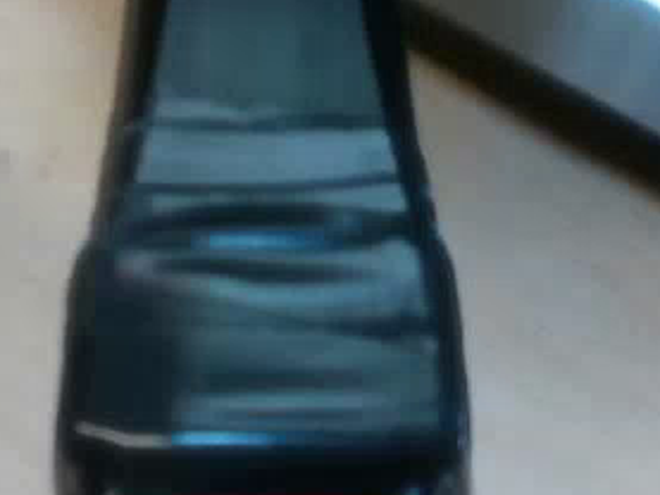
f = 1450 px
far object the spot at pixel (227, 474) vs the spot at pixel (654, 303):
The spot at pixel (654, 303)
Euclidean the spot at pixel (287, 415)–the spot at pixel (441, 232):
23 centimeters
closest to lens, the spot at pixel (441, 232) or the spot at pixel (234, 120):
The spot at pixel (234, 120)
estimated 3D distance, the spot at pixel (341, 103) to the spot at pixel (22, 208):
21 centimeters
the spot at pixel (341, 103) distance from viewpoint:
11 centimeters
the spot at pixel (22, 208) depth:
31 centimeters
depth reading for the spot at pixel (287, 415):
9 centimeters
